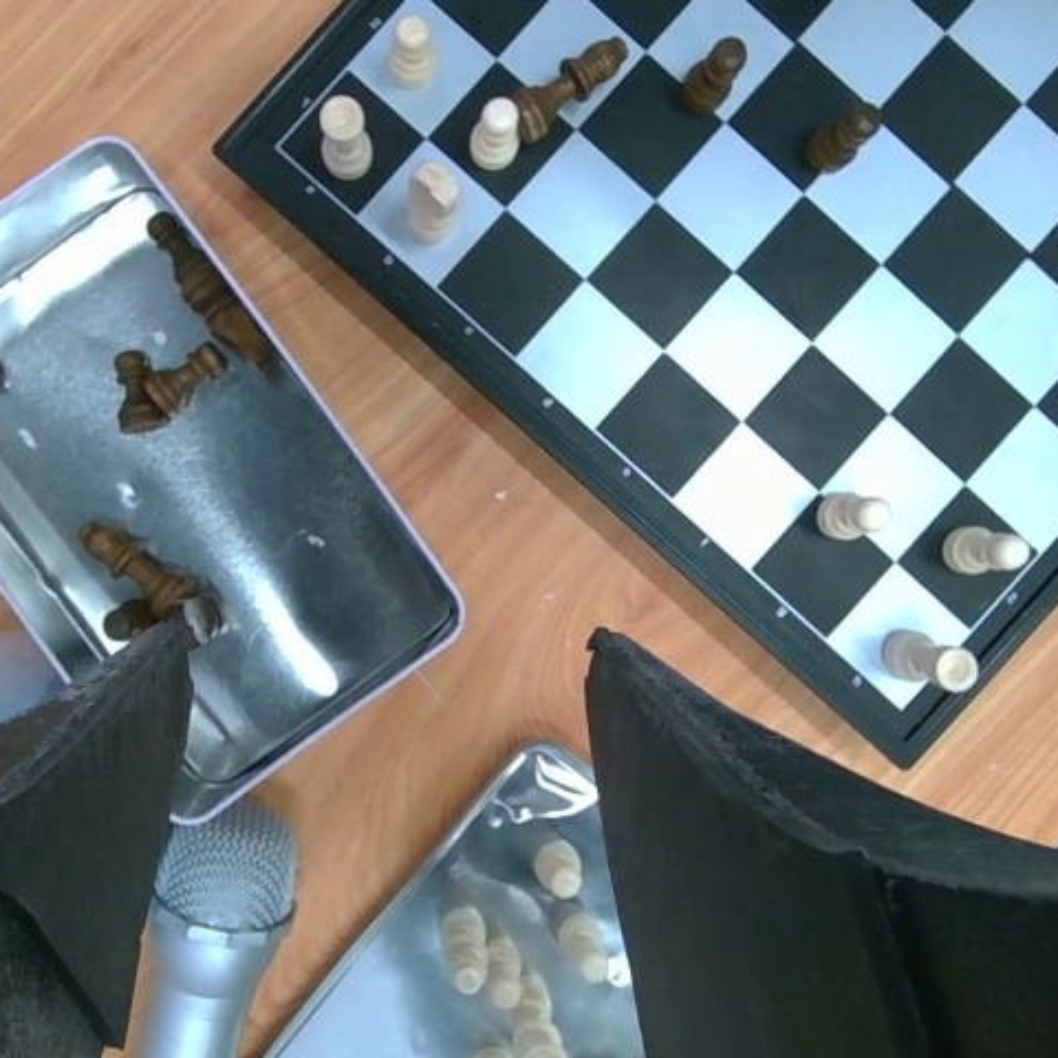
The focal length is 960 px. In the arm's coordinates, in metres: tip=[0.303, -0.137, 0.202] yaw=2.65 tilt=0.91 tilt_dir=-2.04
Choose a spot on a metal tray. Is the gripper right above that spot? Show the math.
Metal tray: pixel (245, 490)
Where the gripper would land: (405, 596)
Error right in the image ≈ -0.057 m
Error up in the image ≈ 0.036 m
Image right, in the arm's axes = (cos(yaw), sin(yaw)) = (cos(2.65), sin(2.65)) = (-0.882, 0.472)
Image up, in the arm's axes = (-sin(yaw), cos(yaw)) = (-0.472, -0.882)
Move = error right · image right + error up · image up = -0.057 · (-0.882, 0.472) + 0.036 · (-0.472, -0.882) = (0.033, -0.059) m
New position = tip + move = (0.303, -0.137) + (0.033, -0.059) = (0.336, -0.196) m
Length of the move = √(0.033² + (-0.059)²) = 0.068 m
Lined up (within 0.02 m)? 0.068 ≥ 0.02, so no
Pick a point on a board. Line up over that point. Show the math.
Board: pixel (953, 329)
Where the gripper would land: (405, 596)
Error right in the image ≈ 0.184 m
Error up in the image ≈ 0.093 m
Image right, in the arm's axes = (cos(yaw), sin(yaw)) = (cos(2.65), sin(2.65)) = (-0.882, 0.472)
Image up, in the arm's axes = (-sin(yaw), cos(yaw)) = (-0.472, -0.882)
Move = error right · image right + error up · image up = 0.184 · (-0.882, 0.472) + 0.093 · (-0.472, -0.882) = (-0.206, 0.005) m
New position = tip + move = (0.303, -0.137) + (-0.206, 0.005) = (0.097, -0.132) m
Length of the move = √((-0.206)² + 0.005²) = 0.206 m
Lined up before moving (within 0.02 m)? 0.206 ≥ 0.02, so no
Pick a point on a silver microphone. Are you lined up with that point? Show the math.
Silver microphone: pixel (225, 865)
Where the gripper would land: (405, 596)
Error right in the image ≈ -0.055 m
Error up in the image ≈ -0.084 m
Image right, in the arm's axes = (cos(yaw), sin(yaw)) = (cos(2.65), sin(2.65)) = (-0.882, 0.472)
Image up, in the arm's axes = (-sin(yaw), cos(yaw)) = (-0.472, -0.882)
Move = error right · image right + error up · image up = -0.055 · (-0.882, 0.472) + (-0.084) · (-0.472, -0.882) = (0.088, 0.048) m
New position = tip + move = (0.303, -0.137) + (0.088, 0.048) = (0.391, -0.089) m
Length of the move = √(0.088² + 0.048²) = 0.100 m
Lined up (within 0.02 m)? 0.100 ≥ 0.02, so no
